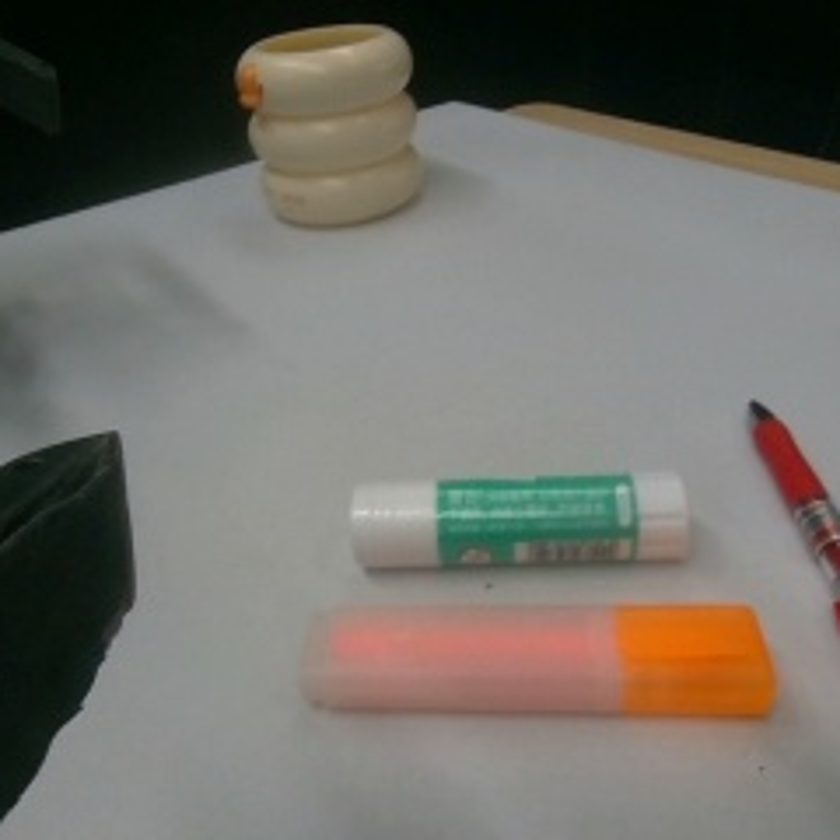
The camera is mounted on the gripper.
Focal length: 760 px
<question>To widen the gap between the green label at (x=512, y=519) and the highlighter at (x=656, y=656) by nudging only the highlighter at (x=656, y=656), which side of the highlighter at (x=656, y=656) do you touch, right or left, in the camera's view?</question>
<answer>left</answer>
<question>If objects were handed over in order from the top of the image to the bottom, which of the green label at (x=512, y=519) or the highlighter at (x=656, y=656) would be handed over first?</question>
<answer>the green label</answer>
<question>To approach the highlighter at (x=656, y=656), should a gripper at the image's centre head right or left in the picture?</question>
<answer>right</answer>
